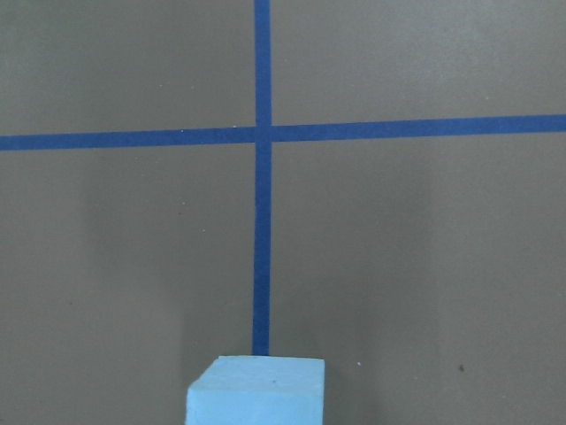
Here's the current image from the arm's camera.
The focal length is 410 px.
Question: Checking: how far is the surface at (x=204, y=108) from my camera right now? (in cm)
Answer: It's roughly 25.5 cm from the lens.

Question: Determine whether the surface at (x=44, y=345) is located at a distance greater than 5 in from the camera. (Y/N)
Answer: Y

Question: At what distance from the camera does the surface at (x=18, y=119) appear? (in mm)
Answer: Maybe 269 mm.

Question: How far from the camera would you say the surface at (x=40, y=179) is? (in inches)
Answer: The surface at (x=40, y=179) sits about 10.4 in away.

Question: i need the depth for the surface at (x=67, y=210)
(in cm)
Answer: The camera is 26.0 cm from the surface at (x=67, y=210).

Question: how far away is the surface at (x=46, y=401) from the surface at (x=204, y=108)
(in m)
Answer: Close to 0.207 m.

